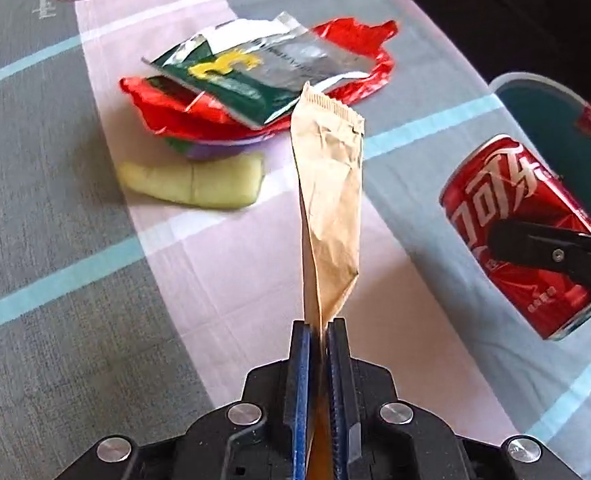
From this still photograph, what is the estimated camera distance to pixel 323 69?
26.5cm

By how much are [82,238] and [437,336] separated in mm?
210

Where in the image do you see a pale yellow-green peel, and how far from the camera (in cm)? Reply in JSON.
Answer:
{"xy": [198, 183], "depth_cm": 23.5}

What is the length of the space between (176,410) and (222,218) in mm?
109

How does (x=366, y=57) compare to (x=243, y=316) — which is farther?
(x=366, y=57)

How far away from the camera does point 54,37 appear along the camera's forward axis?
11.60 inches

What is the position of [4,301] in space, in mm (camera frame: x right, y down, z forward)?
(-171, 37, 199)

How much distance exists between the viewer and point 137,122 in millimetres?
260

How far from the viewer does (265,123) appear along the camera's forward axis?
0.221 meters

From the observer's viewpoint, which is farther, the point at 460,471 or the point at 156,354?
the point at 156,354

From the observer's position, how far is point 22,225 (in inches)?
8.65

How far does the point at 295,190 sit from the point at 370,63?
0.108 metres

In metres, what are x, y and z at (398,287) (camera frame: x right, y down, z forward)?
(0.058, 0.027, 0.227)

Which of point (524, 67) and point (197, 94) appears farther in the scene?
point (524, 67)

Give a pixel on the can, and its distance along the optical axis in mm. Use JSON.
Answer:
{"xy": [489, 188], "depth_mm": 176}

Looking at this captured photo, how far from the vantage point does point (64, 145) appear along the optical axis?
0.811ft

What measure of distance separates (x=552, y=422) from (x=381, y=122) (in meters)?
0.229

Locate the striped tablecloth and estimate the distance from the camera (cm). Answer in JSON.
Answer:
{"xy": [9, 197], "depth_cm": 22.7}

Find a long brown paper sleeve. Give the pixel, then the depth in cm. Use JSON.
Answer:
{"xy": [330, 210], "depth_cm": 14.5}

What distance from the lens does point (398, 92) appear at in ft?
0.966

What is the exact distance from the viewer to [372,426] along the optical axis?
77mm
